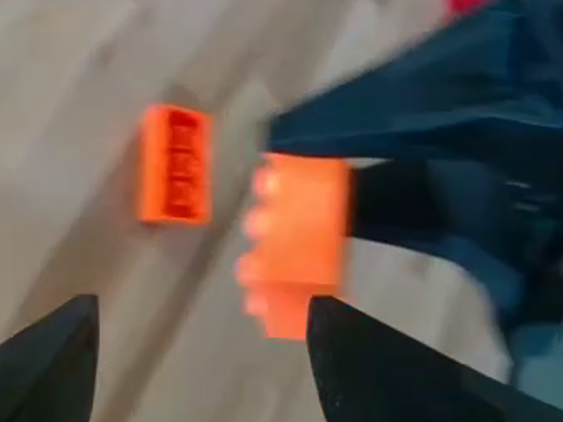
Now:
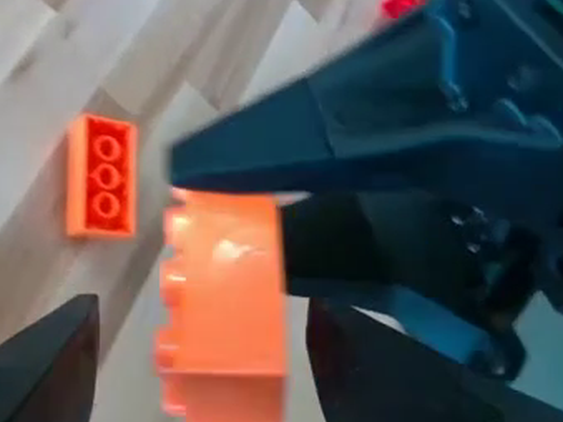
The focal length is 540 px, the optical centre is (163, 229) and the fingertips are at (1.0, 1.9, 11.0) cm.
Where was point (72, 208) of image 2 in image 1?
[146, 196]
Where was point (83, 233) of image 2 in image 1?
[157, 220]
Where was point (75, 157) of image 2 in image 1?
[149, 145]
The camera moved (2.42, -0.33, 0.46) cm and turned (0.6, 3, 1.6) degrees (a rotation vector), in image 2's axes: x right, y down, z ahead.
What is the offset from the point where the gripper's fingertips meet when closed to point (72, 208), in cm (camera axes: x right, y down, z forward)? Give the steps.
Match in image 1: (146, 196)
Lens distortion: small
Corrected for the turn = (146, 196) rotated by (-0.6, -3, -1.6) degrees = (117, 202)
Shift in x = 117 − 72 = 45 px
Pixels from centre = 117 − 163 = -46 px
Depth = (focal length × move right − pixels from centre × move ahead) ÷ shift = (540 × 2.42 − (-46) × 0.46) ÷ 45 = (1306.8 − (-21.16)) ÷ 45 = 1327.96 ÷ 45 = 29.5 cm
Right of the camera = (x − centre x) × depth ÷ focal length = (72 − 163) × 29.5 ÷ 540 = -5.0 cm
Down from the camera = (y − centre y) × depth ÷ focal length = (208 − 229) × 29.5 ÷ 540 = -1.1 cm
Offset = (right, down, depth) − fingertips = (-5.0, -1.1, 29.5) − (1.0, 1.9, 11.0) = (-6.0, -3.0, 18.5) cm
If I closed now, would that point be between the fingertips? no
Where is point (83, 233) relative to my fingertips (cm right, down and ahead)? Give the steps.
Match in image 1: (157, 220)
Lens distortion: small
Corrected for the turn = (157, 220) rotated by (-0.6, -3, -1.6) degrees = (129, 226)
Shift in x = 129 − 83 = 46 px
Pixels from centre = 129 − 163 = -34 px
Depth = (focal length × move right − pixels from centre × move ahead) ÷ shift = (540 × 2.42 − (-34) × 0.46) ÷ 46 = (1306.8 − (-15.64)) ÷ 46 = 1322.44 ÷ 46 = 28.7 cm
Right of the camera = (x − centre x) × depth ÷ focal length = (83 − 163) × 28.7 ÷ 540 = -4.3 cm
Down from the camera = (y − centre y) × depth ÷ focal length = (233 − 229) × 28.7 ÷ 540 = 0.2 cm
Offset = (right, down, depth) − fingertips = (-4.3, 0.2, 28.7) − (1.0, 1.9, 11.0) = (-5.3, -1.7, 17.7) cm
If I closed now, would that point be between the fingertips? no
